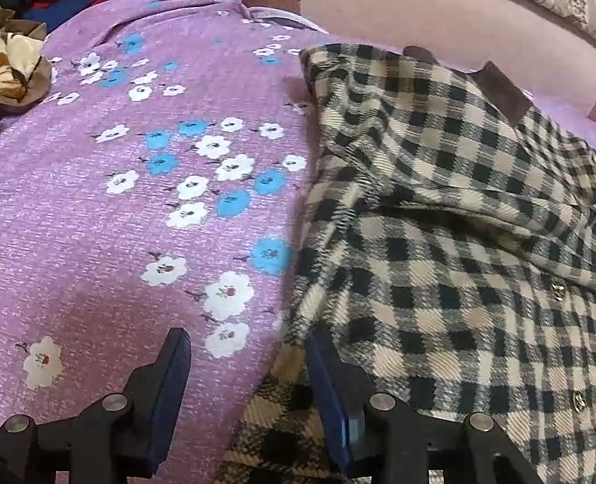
deeper object, the spot at pixel (439, 115) vs the spot at pixel (161, 267) = the spot at pixel (439, 115)
depth of the spot at pixel (226, 101) = 26.3 cm
camera depth of the spot at pixel (11, 24) = 24.7 cm
which nearer the spot at pixel (288, 104) vs the spot at pixel (301, 204) = the spot at pixel (301, 204)
the spot at pixel (21, 125) depth = 21.4 cm
